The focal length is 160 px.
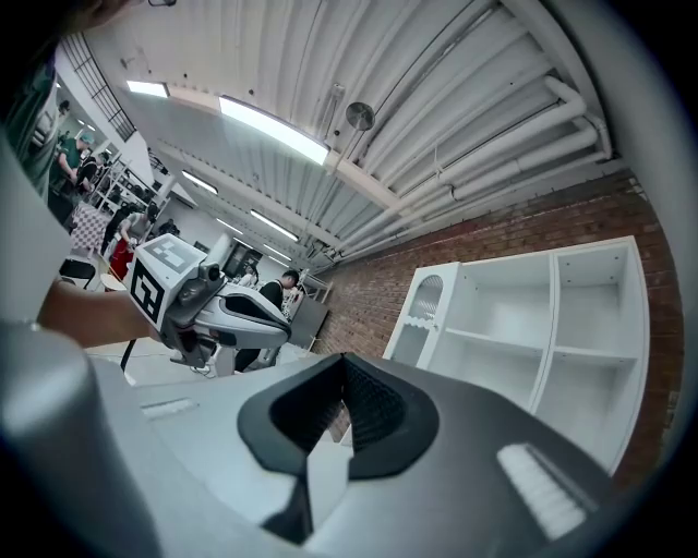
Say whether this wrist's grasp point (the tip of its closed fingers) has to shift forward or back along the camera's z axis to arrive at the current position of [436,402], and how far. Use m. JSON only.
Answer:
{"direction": "back", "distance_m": 0.058}

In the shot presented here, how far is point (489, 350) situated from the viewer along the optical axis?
590 millimetres

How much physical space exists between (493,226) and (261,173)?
10.557ft

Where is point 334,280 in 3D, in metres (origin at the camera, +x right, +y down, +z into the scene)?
(-0.310, 0.128, 3.823)

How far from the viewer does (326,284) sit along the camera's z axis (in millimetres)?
3815

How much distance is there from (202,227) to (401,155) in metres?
6.99

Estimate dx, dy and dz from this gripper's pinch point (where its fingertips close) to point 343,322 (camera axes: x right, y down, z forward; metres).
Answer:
(-0.058, 0.616, 2.193)

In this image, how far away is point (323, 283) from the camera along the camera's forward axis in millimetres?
3832

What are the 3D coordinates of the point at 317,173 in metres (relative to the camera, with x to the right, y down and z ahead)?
(-0.393, -1.347, 1.980)

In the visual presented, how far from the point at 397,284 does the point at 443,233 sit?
2.166ft

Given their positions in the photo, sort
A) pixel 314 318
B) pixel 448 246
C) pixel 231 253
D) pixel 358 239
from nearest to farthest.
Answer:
1. pixel 448 246
2. pixel 358 239
3. pixel 314 318
4. pixel 231 253

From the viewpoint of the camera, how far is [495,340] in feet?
1.42

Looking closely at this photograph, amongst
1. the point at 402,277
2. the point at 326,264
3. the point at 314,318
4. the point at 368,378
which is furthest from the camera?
the point at 326,264

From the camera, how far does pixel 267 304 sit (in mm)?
202

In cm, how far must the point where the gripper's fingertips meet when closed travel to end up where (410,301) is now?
88.0

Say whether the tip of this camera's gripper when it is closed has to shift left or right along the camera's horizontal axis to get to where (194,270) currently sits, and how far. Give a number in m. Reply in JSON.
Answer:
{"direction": "left", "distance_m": 0.172}

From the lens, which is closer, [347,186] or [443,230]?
[443,230]

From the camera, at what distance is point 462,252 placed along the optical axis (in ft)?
3.54

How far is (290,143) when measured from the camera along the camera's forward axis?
1.15 metres

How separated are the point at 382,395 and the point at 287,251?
5.31 meters

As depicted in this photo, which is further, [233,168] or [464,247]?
[233,168]

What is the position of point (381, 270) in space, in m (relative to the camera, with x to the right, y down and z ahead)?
(0.429, -0.055, 2.083)

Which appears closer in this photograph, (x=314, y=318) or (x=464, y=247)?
(x=464, y=247)

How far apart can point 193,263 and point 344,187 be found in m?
2.20

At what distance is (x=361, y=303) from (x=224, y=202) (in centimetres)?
465.5

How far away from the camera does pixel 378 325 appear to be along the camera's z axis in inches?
61.41

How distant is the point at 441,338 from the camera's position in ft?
2.06
